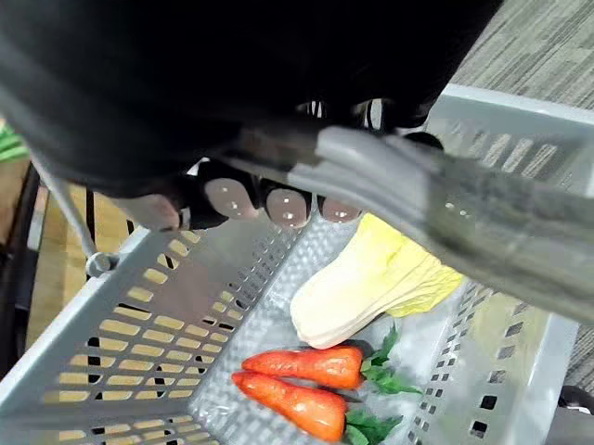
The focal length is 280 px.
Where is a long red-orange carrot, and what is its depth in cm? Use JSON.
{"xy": [316, 410], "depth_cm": 27.2}
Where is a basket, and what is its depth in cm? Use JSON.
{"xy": [131, 366], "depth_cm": 25.9}
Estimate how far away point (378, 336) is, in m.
0.306
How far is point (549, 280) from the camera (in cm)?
5.7
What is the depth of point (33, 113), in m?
0.050
